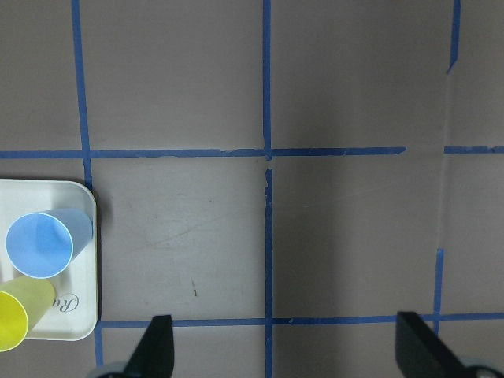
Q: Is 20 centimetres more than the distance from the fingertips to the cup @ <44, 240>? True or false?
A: False
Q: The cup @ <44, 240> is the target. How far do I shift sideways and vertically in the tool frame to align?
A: Left 28.3 centimetres; down 4.1 centimetres
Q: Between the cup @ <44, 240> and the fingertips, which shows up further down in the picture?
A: The fingertips
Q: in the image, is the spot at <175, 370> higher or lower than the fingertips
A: Lower
